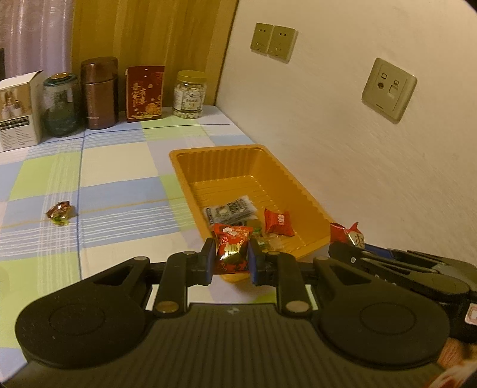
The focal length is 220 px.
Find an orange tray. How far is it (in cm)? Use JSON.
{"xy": [238, 155], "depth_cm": 46.9}
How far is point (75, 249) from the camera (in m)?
0.276
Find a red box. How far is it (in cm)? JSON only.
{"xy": [144, 92], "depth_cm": 55.0}
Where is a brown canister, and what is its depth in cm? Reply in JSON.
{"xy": [98, 92], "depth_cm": 47.5}
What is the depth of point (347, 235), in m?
0.189
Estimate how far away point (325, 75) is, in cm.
38.5
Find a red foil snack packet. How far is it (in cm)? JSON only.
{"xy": [231, 247], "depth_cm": 15.0}
